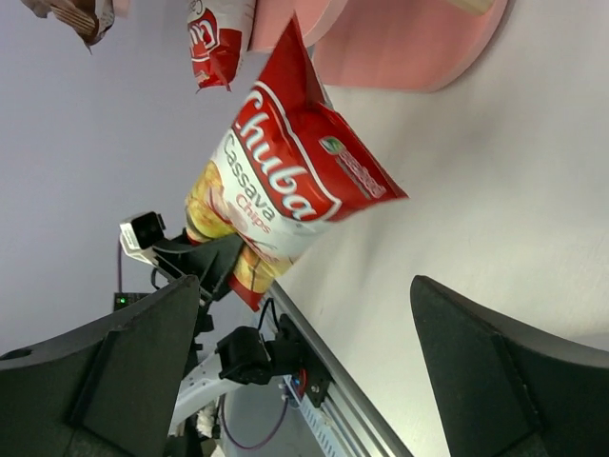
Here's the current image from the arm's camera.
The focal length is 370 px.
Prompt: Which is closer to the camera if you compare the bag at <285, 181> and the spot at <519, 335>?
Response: spot at <519, 335>

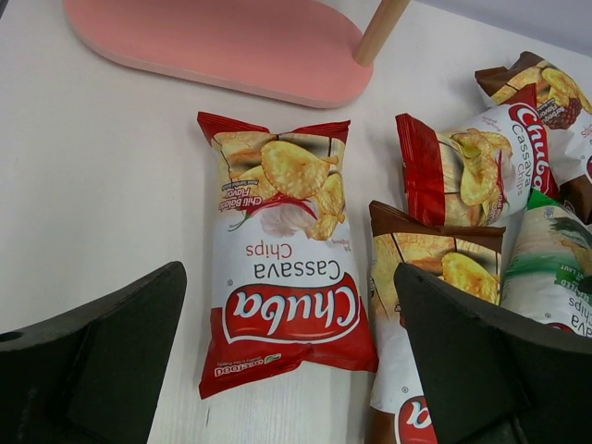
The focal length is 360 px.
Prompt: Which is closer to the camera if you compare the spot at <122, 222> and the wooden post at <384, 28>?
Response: spot at <122, 222>

